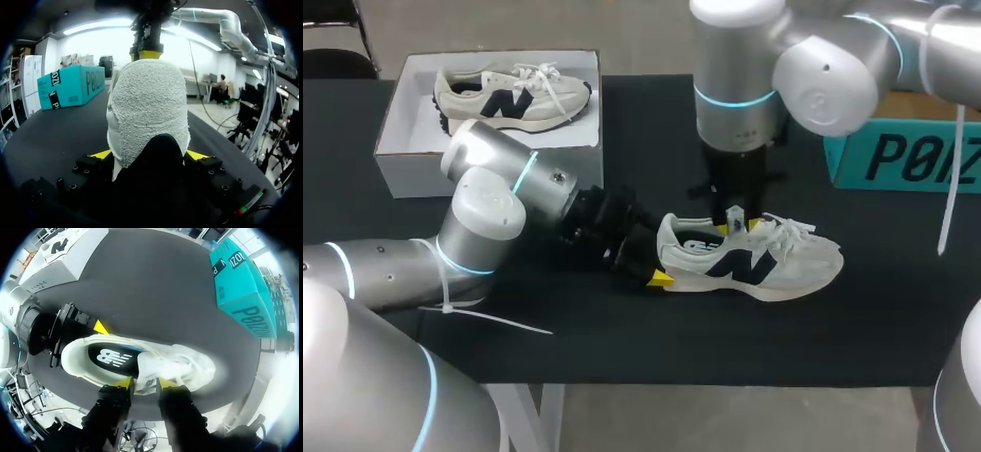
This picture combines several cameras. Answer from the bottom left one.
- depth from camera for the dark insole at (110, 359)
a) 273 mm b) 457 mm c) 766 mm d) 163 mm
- d
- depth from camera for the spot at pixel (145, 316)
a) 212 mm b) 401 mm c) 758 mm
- a
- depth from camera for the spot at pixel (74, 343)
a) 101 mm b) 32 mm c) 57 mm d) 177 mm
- a
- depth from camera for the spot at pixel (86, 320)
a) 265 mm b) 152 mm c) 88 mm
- b
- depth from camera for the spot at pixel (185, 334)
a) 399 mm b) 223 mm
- b
